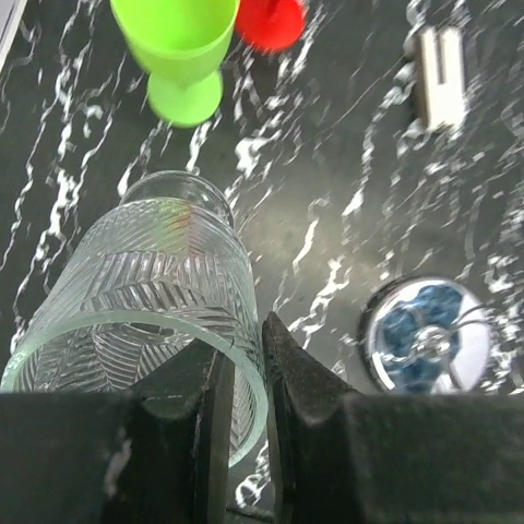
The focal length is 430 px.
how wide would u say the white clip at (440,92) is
About 4.7 cm.
